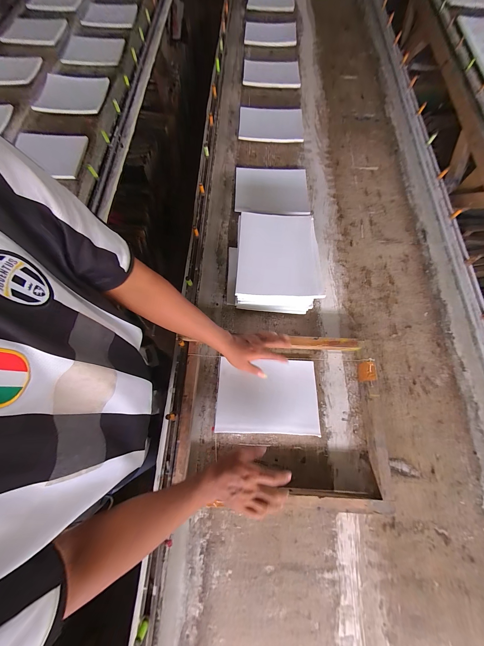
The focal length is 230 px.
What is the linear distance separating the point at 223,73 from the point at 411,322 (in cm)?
127.2

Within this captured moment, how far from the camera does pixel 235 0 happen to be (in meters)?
1.352

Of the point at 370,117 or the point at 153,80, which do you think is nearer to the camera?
the point at 370,117

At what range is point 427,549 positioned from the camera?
0.511 m

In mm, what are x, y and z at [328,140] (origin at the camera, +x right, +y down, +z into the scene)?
(353, -741, 922)

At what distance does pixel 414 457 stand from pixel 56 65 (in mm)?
1941

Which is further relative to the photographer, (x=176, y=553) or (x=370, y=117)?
(x=370, y=117)

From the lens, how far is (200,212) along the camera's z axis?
2.560 feet

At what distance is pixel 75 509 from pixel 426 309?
0.926 m

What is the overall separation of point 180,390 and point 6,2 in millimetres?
1982

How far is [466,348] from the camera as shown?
2.167 feet

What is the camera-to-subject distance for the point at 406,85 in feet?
3.292

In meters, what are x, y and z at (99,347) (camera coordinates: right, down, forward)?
(-0.210, 0.036, 0.334)

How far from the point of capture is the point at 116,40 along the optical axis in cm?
99.4

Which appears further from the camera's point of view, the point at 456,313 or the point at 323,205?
the point at 323,205

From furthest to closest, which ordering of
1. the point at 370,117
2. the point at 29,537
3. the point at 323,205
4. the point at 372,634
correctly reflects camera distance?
the point at 370,117 → the point at 323,205 → the point at 372,634 → the point at 29,537

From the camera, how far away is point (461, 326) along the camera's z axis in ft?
2.244

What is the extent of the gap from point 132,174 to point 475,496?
1.980 m

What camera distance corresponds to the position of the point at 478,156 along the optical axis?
1.038 m

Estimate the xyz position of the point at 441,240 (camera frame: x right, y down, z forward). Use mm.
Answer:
(685, -281, 781)

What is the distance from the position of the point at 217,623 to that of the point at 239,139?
1.415m

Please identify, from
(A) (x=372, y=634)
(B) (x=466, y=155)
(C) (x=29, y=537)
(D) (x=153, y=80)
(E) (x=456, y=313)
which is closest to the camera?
(C) (x=29, y=537)

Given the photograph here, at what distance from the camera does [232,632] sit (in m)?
0.463
